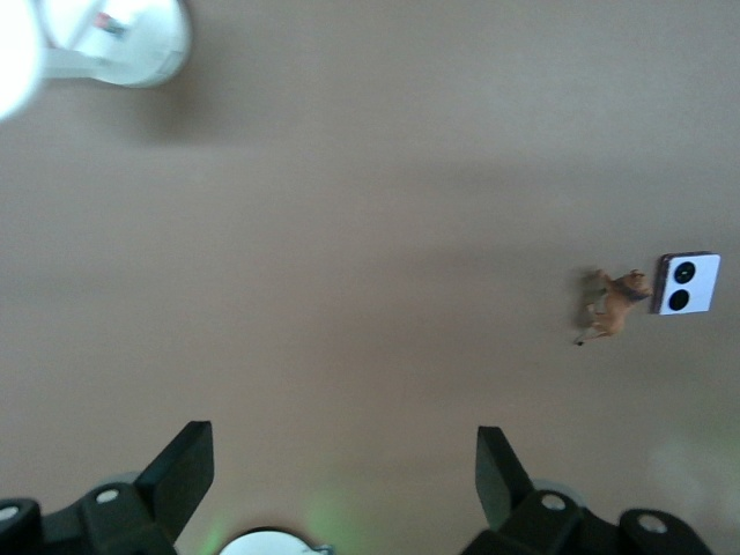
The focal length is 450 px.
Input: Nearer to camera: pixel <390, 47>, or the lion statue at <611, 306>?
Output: pixel <390, 47>
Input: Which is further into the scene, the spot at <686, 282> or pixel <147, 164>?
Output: spot at <686, 282>
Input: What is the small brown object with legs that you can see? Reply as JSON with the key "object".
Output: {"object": "animal figurine"}
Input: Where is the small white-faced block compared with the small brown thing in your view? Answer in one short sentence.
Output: The block is right next to the brown thing, on its right side.
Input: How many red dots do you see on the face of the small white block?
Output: No red ones; its two dots are black.
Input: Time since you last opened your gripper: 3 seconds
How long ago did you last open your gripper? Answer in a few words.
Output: 3 seconds ago
